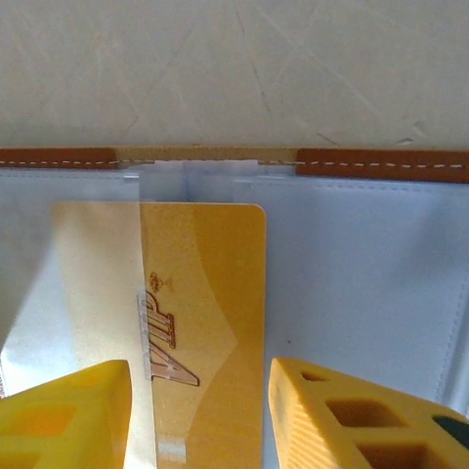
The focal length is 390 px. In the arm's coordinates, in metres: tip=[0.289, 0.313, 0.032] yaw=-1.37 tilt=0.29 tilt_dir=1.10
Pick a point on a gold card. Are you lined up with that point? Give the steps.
Gold card: at (203, 283)
Spot straight below the gripper: (206, 358)
Offset right in the image ≈ -0.001 m
Offset up in the image ≈ 0.022 m
Image right, in the arm's axes = (cos(yaw), sin(yaw)) = (cos(-1.37), sin(-1.37)) = (0.199, -0.980)
Image up, in the arm's axes = (-sin(yaw), cos(yaw)) = (0.980, 0.199)
Move = offset right × image right + offset up × image up = -0.001 × (0.199, -0.980) + 0.022 × (0.980, 0.199) = (0.021, 0.005) m
Goal = tip + move = (0.289, 0.313) + (0.021, 0.005) = (0.310, 0.318) m
Distance to move = √(0.021² + 0.005²) = 0.022 m
Lined up (within 0.02 m)? 0.022 ≥ 0.02, so no
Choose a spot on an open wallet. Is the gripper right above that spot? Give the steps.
Open wallet: at (373, 162)
Spot straight below the gripper: (206, 358)
Offset right in the image ≈ 0.037 m
Offset up in the image ≈ 0.052 m
Image right, in the arm's axes = (cos(yaw), sin(yaw)) = (cos(-1.37), sin(-1.37)) = (0.199, -0.980)
Image up, in the arm's axes = (-sin(yaw), cos(yaw)) = (0.980, 0.199)
Move = offset right × image right + offset up × image up = 0.037 × (0.199, -0.980) + 0.052 × (0.980, 0.199) = (0.058, -0.026) m
Goal = tip + move = (0.289, 0.313) + (0.058, -0.026) = (0.347, 0.287) m
Distance to move = √(0.058² + (-0.026)²) = 0.064 m
Lined up (within 0.02 m)? 0.064 ≥ 0.02, so no
